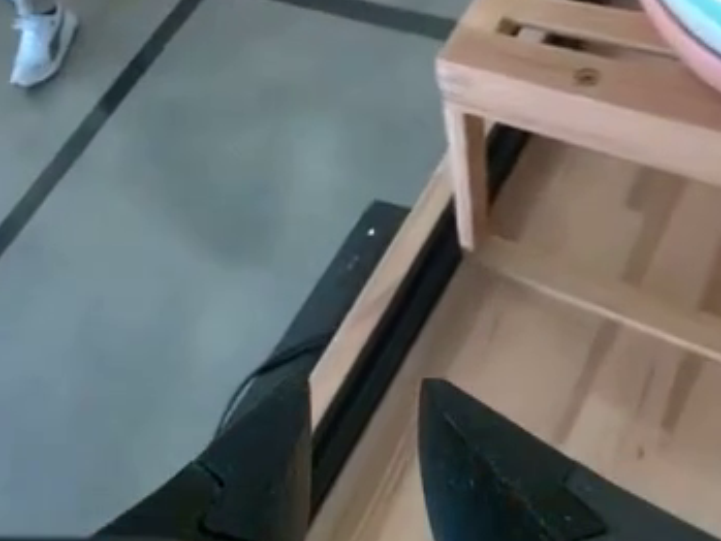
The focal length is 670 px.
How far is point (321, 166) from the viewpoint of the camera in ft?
5.17

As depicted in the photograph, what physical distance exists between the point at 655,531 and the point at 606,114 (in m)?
0.21

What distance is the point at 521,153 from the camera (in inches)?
17.37

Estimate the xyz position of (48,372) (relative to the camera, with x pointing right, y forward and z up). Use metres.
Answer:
(-0.708, 1.458, -0.232)

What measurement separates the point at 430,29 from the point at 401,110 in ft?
0.86

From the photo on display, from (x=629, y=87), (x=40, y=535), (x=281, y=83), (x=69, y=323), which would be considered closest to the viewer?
(x=629, y=87)

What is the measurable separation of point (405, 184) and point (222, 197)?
44.0cm

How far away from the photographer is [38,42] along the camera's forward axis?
1928 mm

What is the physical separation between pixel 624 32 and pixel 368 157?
1318 millimetres

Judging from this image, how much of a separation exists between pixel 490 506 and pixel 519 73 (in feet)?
0.70

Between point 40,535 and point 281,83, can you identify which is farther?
point 281,83

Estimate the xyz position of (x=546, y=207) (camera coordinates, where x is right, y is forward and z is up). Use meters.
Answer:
(0.113, 0.420, 0.038)

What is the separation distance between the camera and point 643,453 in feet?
1.12

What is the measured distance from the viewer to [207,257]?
4.972 ft

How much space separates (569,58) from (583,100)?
1.9cm

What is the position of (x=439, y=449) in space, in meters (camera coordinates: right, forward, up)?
(0.011, 0.093, -0.025)

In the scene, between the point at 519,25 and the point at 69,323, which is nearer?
the point at 519,25

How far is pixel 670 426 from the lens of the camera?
1.135 ft

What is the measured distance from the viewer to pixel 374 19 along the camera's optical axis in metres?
1.78

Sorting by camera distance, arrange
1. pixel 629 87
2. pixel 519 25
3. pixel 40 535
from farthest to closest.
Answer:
pixel 40 535, pixel 519 25, pixel 629 87

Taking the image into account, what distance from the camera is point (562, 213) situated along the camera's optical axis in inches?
16.35

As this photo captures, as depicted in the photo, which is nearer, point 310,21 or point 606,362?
point 606,362

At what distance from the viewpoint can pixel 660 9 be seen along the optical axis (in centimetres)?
22.8
